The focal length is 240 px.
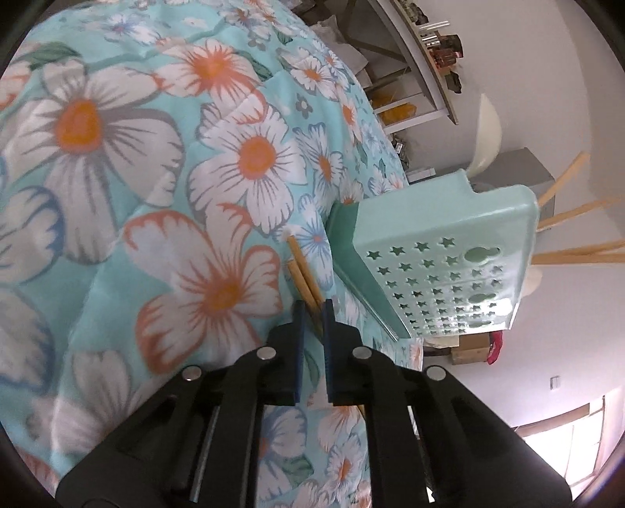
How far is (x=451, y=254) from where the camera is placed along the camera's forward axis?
134mm

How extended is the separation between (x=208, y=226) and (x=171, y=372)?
52 mm

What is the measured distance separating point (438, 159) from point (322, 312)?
242.4 cm

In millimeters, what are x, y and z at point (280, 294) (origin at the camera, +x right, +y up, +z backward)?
(-15, -21, -106)

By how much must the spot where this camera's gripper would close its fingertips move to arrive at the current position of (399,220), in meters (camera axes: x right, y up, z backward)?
(0.053, 0.053, -0.013)

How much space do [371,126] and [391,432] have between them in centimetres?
30.6

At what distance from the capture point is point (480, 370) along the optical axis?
4.299 ft

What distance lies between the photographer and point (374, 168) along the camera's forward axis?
0.261 meters

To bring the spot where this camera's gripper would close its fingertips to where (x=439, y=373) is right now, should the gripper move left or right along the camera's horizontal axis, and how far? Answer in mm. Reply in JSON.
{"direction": "right", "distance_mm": 41}

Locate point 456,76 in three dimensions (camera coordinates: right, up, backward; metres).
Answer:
(1.101, 1.334, -1.257)

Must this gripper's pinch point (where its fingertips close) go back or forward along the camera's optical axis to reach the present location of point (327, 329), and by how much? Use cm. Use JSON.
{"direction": "back", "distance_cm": 3.2}

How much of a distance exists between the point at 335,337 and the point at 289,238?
0.051m

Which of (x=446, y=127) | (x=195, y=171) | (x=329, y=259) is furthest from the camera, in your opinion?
(x=446, y=127)

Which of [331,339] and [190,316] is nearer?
[190,316]

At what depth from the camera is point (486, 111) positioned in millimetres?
106

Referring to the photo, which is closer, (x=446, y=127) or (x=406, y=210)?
(x=406, y=210)

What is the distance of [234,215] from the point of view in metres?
0.090

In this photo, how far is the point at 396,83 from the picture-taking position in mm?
1568

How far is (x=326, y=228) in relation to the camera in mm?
168

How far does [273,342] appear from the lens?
0.087 m

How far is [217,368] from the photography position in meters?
0.073

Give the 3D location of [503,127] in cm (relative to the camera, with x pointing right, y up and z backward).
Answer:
(179.4, 114.8, -152.4)

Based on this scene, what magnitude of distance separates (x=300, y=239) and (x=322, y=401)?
91 millimetres

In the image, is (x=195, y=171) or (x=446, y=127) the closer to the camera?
(x=195, y=171)

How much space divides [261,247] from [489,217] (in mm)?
120

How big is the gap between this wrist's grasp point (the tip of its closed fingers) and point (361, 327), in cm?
6.9

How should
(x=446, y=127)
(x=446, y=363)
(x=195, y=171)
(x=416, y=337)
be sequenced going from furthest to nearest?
(x=446, y=127) > (x=446, y=363) > (x=416, y=337) > (x=195, y=171)
